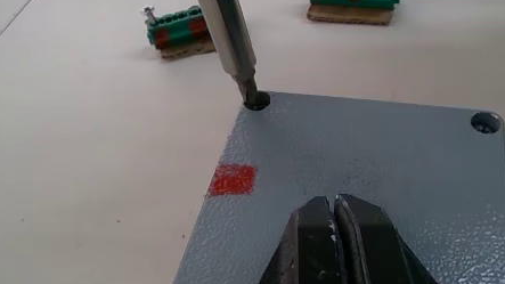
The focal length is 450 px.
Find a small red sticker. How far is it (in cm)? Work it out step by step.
Location: (234, 179)
Endpoints: (212, 180), (254, 180)
Size in pixels = 254 - 212 = 42 px
True size ≈ 1.1 cm
Depth = focal length × true size / size in pixels = 450 × 1.1 / 42 = 11.8 cm
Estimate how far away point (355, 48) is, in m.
0.228
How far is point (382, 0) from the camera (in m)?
0.229
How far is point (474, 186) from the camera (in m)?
0.105
